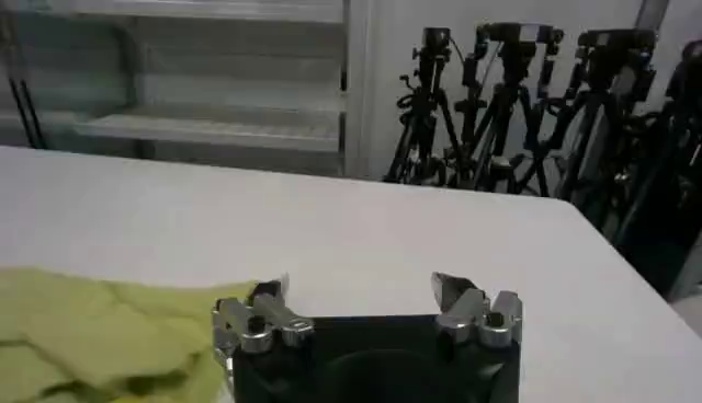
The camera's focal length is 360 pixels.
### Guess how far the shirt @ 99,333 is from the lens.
About 0.294 m

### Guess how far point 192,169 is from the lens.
About 0.653 m

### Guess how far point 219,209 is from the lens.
About 0.518 m

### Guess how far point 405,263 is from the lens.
About 0.414 m

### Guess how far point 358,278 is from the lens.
About 0.385 m

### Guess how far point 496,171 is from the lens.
About 1.234 m

